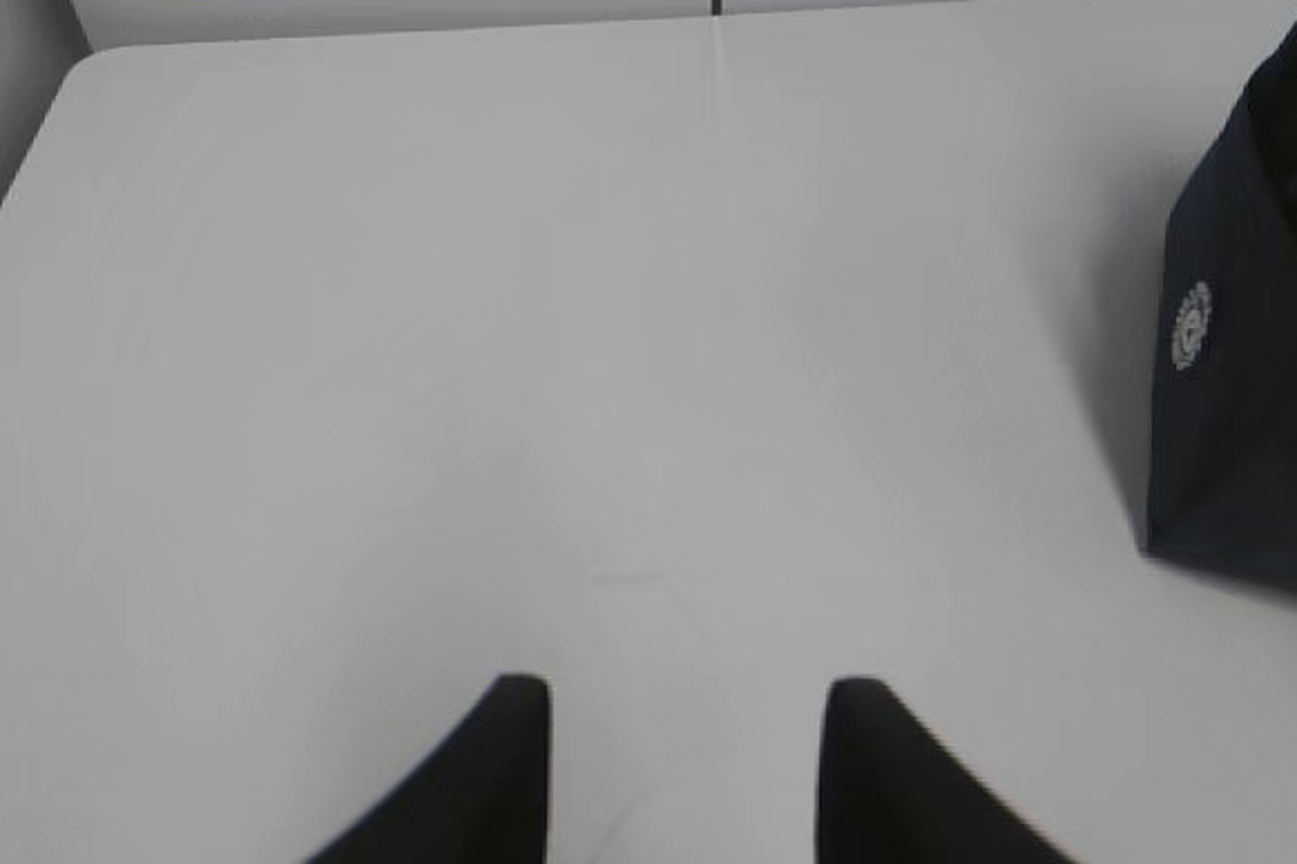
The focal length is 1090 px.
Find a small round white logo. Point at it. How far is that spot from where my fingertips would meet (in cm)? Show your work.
Where the fingertips would meet: at (687, 759), depth: about 12.0 cm
Small round white logo: at (1190, 322), depth: about 42.2 cm
Forward = object depth - fingertip depth = 42.2 - 12.0 = 30.2 cm
Right of the fingertips: about 19.9 cm
Down from the fingertips: about -7.8 cm
Total distance = sqrt(forward^2 + right^2 + down^2) = sqrt(30.2^2 + 19.9^2 + (-7.8)^2) = 37.0 cm
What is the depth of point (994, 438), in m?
0.459
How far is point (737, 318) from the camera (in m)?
0.509
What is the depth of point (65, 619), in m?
0.400
